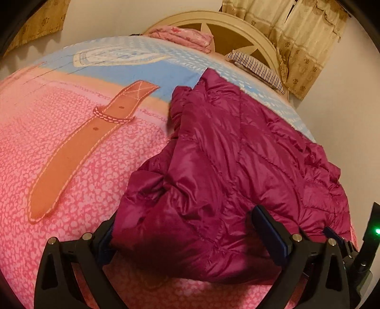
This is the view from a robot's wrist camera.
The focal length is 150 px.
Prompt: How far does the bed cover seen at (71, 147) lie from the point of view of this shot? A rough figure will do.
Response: ~0.11 m

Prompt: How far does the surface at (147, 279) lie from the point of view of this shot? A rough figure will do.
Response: ~0.08 m

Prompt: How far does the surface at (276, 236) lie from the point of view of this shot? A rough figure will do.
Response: ~0.07 m

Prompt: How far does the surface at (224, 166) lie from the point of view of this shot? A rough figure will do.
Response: ~0.12 m

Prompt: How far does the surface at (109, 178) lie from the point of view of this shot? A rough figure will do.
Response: ~0.12 m

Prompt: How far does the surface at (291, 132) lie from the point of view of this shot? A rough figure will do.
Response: ~0.20 m

